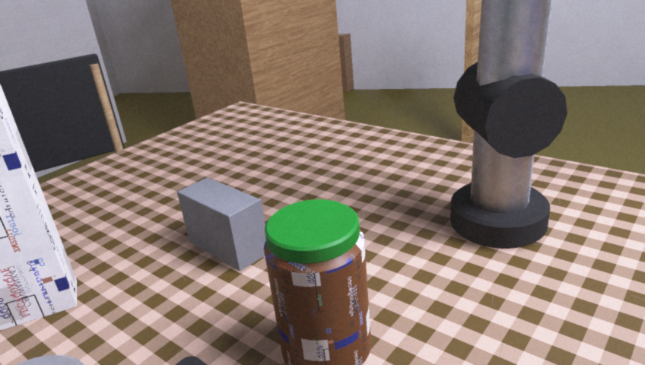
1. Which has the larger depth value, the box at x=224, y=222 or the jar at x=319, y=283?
the box
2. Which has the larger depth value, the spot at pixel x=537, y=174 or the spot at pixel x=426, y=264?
the spot at pixel x=537, y=174
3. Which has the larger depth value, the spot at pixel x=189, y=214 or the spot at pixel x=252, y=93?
the spot at pixel x=252, y=93
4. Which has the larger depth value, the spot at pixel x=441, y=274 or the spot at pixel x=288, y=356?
the spot at pixel x=441, y=274
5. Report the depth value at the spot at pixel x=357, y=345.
43.0 centimetres
